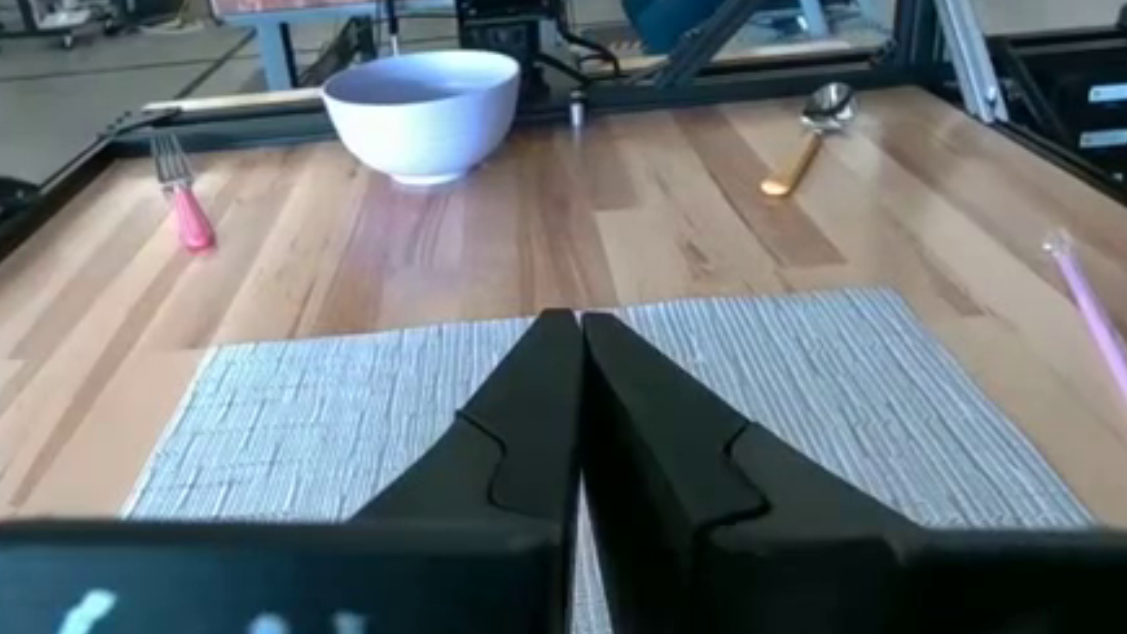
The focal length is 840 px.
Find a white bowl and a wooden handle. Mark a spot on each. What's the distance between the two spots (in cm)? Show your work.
White bowl: at (431, 130), depth ≈ 54.8 cm
Wooden handle: at (781, 182), depth ≈ 51.8 cm
Difference in the image plane ≈ 22.2 cm
Depth difference = 54.8 - 51.8 = 3.0 cm
Distance = sqrt(difference in the image plane^2 + depth difference^2) = sqrt(22.2^2 + 3.0^2) = 22.4 cm
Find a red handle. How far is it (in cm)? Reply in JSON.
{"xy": [193, 226], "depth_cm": 53.2}
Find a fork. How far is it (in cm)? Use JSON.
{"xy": [172, 161], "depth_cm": 64.4}
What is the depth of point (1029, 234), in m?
0.44
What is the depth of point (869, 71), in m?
0.65
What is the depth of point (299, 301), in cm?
45.5
